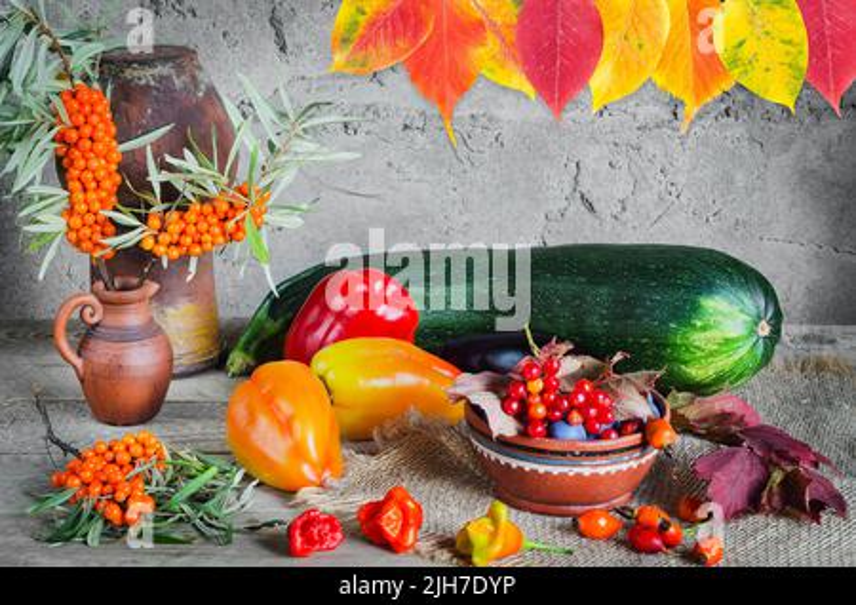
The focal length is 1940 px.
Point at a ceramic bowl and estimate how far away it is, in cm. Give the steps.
Pixel: (562, 468)
Edges: (482, 465), (647, 472)
Apparent size = √((647 - 482)² + (472 - 465)²) = 165 px
True size ≈ 10.0 cm
Depth = focal length × true size / apparent size = 1940 × 10.0 / 165 = 117.6 cm
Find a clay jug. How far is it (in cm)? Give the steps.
Pixel: (196, 122)
Edges: (158, 46), (189, 373)
Apparent size = √((189 - 158)² + (373 - 46)²) = 328 px
True size ≈ 22.9 cm
Depth = focal length × true size / apparent size = 1940 × 22.9 / 328 = 135.4 cm
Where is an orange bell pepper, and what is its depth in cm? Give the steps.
Pixel: (385, 383)
Edges: (312, 370), (461, 406)
Apparent size = √((461 - 312)² + (406 - 370)²) = 153 px
True size ≈ 10.3 cm
Depth = focal length × true size / apparent size = 1940 × 10.3 / 153 = 130.6 cm
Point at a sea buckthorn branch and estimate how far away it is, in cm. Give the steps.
Pixel: (229, 195)
Edges: (120, 248), (331, 115)
Apparent size = √((331 - 120)² + (248 - 115)²) = 249 px
True size ≈ 16.5 cm
Depth = focal length × true size / apparent size = 1940 × 16.5 / 249 = 128.6 cm
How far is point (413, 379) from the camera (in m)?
1.313
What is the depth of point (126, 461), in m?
1.174
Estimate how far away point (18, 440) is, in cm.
129.4
